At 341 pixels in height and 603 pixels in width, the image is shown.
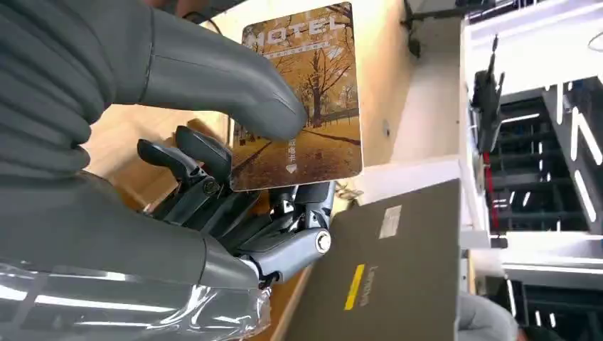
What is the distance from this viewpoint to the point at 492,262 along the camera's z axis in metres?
2.548
